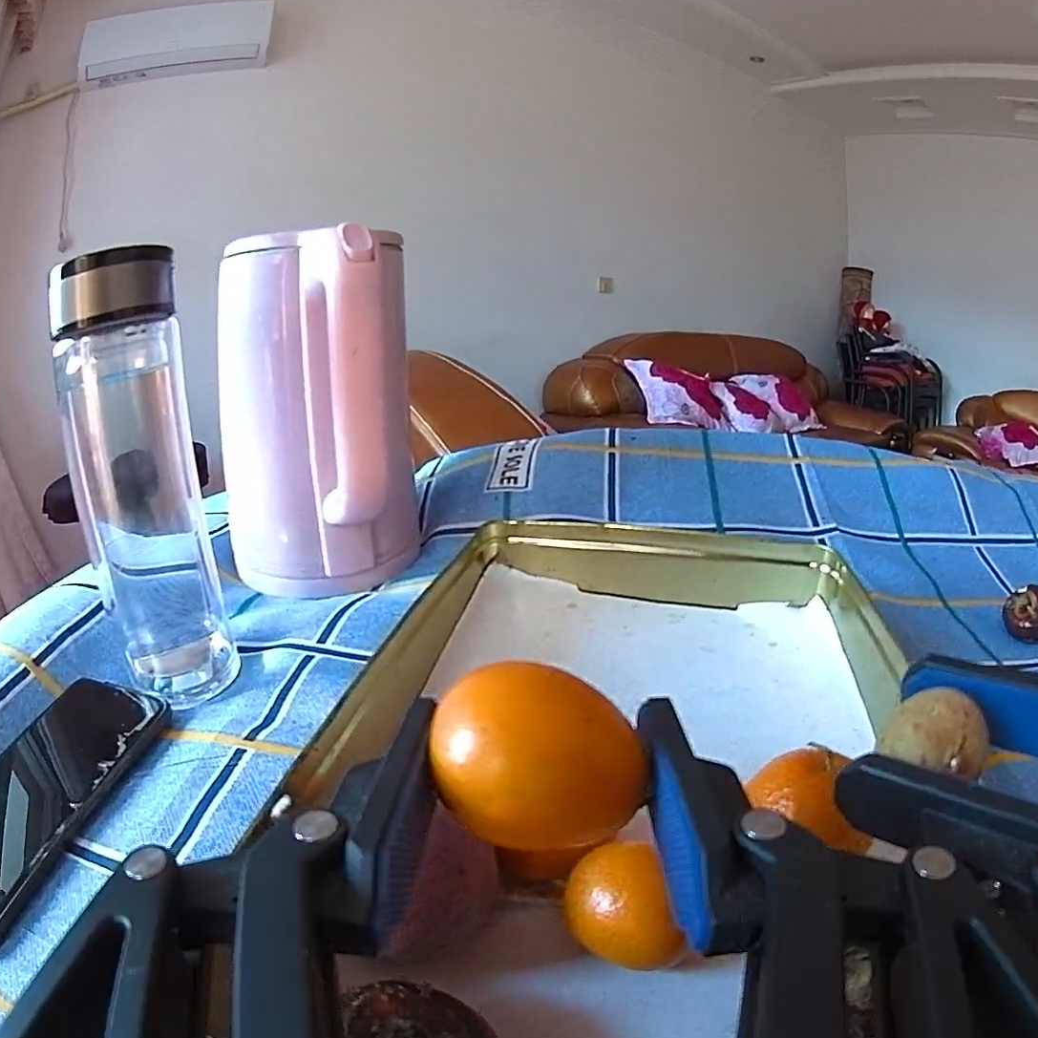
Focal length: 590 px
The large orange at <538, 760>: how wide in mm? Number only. 39
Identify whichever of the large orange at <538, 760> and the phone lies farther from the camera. phone
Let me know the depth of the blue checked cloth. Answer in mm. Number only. 406
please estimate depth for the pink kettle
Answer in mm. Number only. 273
